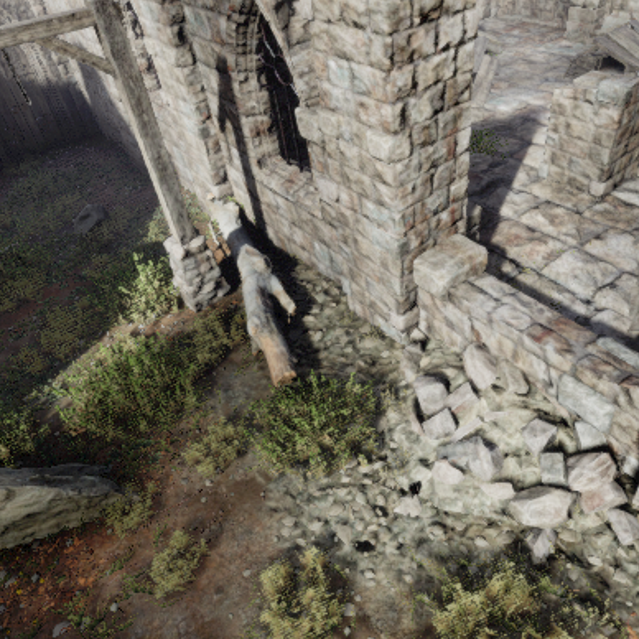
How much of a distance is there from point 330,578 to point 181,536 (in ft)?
5.78

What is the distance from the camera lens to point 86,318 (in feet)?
32.1

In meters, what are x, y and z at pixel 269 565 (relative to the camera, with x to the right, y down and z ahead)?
(-0.48, 2.51, 5.74)

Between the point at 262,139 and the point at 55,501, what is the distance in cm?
619

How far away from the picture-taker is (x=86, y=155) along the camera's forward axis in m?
16.8

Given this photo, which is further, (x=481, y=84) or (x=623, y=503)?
(x=481, y=84)

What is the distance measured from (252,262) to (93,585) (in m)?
5.07

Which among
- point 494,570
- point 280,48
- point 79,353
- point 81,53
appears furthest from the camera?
point 79,353

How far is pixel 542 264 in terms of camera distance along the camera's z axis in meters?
8.17

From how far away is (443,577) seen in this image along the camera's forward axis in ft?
17.2

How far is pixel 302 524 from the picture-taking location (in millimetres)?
5983

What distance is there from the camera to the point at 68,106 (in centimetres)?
1766

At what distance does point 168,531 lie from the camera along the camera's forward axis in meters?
6.30

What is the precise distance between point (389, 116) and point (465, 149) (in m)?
1.43

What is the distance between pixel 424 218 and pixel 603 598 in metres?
4.38

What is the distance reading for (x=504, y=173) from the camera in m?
10.4

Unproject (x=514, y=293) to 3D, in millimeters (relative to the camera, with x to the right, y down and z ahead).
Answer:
(2521, -342, 6544)

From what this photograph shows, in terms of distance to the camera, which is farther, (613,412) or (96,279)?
(96,279)

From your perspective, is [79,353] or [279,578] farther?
[79,353]

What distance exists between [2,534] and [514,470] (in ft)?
18.5

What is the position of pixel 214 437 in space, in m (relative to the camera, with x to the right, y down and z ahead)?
(-1.29, 1.46, 7.02)

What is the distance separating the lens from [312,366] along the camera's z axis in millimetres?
7750

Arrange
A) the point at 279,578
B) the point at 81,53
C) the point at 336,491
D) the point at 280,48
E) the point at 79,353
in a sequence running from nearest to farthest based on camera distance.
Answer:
the point at 279,578, the point at 336,491, the point at 81,53, the point at 280,48, the point at 79,353
